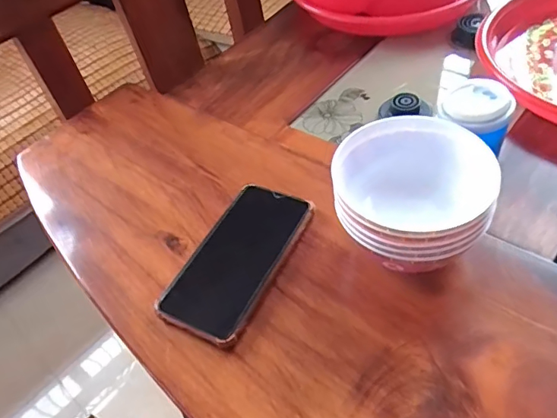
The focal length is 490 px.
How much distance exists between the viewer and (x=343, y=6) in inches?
26.51

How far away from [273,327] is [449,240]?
145 mm

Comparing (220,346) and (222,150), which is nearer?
(220,346)

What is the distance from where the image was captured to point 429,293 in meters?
0.382

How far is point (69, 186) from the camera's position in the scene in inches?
21.06

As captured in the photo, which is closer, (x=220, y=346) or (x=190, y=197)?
(x=220, y=346)

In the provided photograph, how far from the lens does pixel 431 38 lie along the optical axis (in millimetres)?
637

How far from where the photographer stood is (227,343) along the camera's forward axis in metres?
0.366

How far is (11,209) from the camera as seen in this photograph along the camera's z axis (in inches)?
45.97

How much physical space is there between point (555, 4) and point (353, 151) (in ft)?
1.331

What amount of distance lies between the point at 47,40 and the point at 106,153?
0.322 meters

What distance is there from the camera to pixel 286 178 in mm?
479

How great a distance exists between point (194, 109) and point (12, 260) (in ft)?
3.328

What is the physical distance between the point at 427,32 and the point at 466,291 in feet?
1.310

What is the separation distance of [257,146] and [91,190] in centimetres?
18.4

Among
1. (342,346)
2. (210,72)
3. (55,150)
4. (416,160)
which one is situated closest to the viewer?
(342,346)

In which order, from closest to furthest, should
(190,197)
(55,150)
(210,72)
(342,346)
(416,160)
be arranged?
1. (342,346)
2. (416,160)
3. (190,197)
4. (55,150)
5. (210,72)

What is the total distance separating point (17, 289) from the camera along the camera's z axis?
136.9 centimetres

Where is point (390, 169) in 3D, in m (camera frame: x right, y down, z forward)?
(0.090, -0.031, 0.395)

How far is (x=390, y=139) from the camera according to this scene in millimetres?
390

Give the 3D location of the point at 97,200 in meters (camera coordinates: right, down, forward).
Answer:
(-0.189, -0.009, 0.505)

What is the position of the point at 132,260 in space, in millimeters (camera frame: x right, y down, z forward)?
(-133, 47, 440)

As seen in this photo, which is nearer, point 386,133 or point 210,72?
point 386,133
